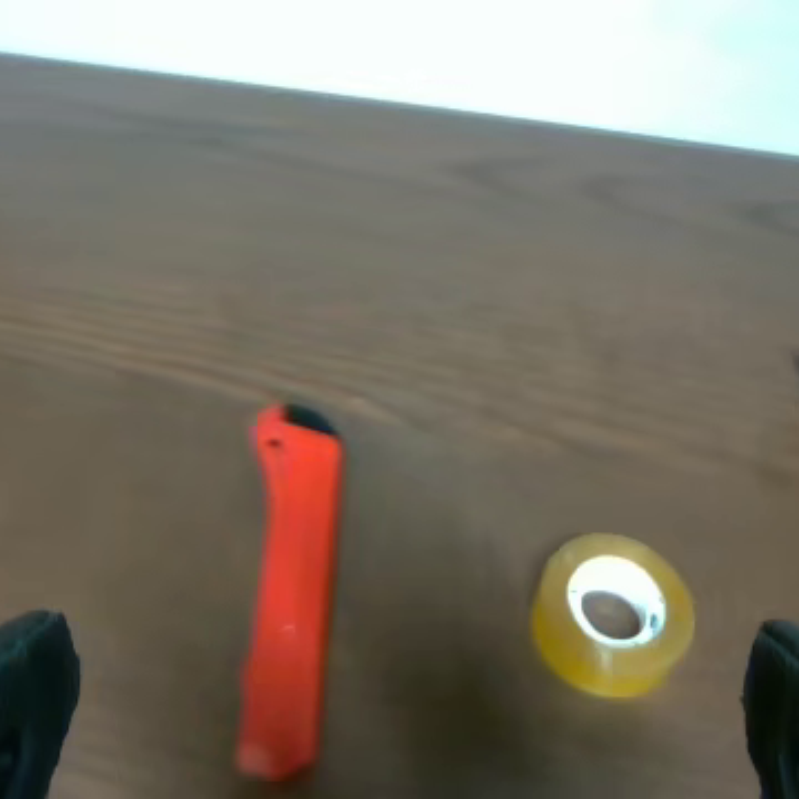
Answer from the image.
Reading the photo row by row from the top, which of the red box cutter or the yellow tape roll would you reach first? The red box cutter
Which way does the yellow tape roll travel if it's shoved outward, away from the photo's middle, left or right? Right
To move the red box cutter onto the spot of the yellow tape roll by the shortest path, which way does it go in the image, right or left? Right
